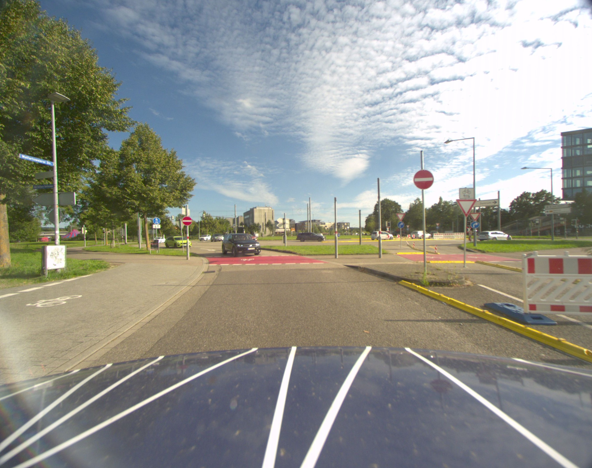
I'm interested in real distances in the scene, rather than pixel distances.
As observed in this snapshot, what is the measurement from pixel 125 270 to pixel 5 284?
348cm

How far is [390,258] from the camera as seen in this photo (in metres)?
13.3

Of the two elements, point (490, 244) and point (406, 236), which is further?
point (406, 236)

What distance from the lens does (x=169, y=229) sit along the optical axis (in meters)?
73.2

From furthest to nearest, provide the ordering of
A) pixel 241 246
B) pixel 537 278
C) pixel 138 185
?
pixel 138 185 → pixel 241 246 → pixel 537 278

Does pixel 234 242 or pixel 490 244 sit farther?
pixel 490 244

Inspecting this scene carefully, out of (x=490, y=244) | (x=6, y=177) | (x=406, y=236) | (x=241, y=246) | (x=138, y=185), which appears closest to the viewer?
(x=6, y=177)

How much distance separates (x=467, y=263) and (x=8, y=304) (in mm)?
16847

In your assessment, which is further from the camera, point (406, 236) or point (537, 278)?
point (406, 236)

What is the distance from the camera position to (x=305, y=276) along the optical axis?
8.51m

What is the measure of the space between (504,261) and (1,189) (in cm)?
2293

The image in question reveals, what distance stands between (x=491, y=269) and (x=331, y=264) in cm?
653

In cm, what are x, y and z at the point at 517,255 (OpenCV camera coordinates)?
(1448, 140, 1452)

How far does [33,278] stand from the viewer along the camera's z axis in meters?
8.39

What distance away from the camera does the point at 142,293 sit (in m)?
6.47

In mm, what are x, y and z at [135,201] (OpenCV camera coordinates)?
(-12931, -2595, 17692)

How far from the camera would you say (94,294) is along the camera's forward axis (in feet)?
20.9

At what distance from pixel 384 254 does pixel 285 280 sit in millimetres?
9496

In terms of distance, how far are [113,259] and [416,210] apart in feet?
269

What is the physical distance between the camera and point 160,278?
8.66 m

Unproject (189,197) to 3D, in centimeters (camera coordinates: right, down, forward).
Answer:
(-1047, -354, 2160)

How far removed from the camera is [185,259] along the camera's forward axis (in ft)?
48.1

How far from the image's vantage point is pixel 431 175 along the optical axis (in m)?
6.55
